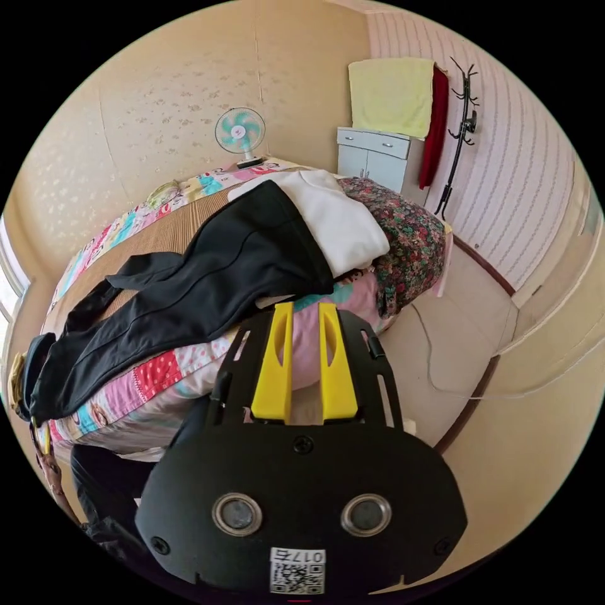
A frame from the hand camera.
How far from the camera would you say the spot at x=221, y=333 is? Don't use digits.

Thirty-two centimetres.

camera-to-spot at x=346, y=153 minus camera-to-spot at x=389, y=303? Don't use digits.

One hundred thirteen centimetres.

Can you see whether the spot at x=306, y=300 or the spot at x=216, y=205 is farther from the camera?

The spot at x=216, y=205.

Does the gap between the lens and the spot at x=193, y=280 exceed 60 centimetres? Write 1 for yes and 0 for no.

0

